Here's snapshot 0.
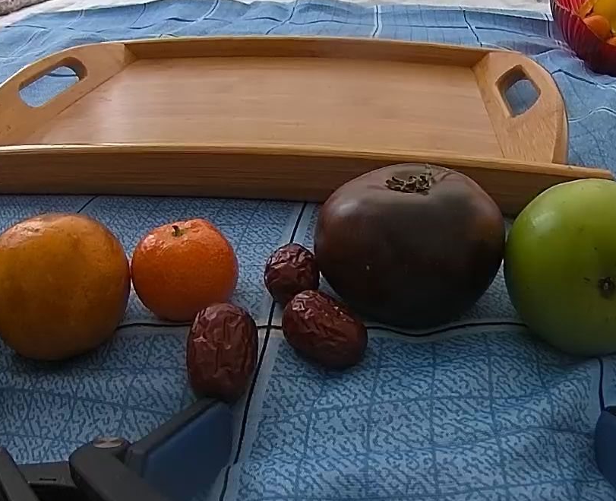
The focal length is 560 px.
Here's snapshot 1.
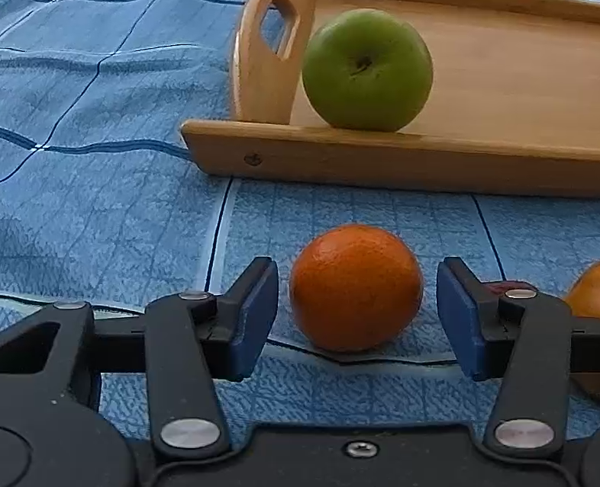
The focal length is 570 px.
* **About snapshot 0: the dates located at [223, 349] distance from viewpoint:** 6.3in
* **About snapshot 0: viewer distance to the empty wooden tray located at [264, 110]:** 13.9in
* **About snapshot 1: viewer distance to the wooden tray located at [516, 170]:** 9.2in
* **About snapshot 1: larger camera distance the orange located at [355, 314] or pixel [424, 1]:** pixel [424, 1]
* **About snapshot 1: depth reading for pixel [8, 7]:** 16.0in
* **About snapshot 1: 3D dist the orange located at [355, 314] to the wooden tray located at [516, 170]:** 4.8in
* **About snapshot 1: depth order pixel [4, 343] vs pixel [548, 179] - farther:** pixel [548, 179]
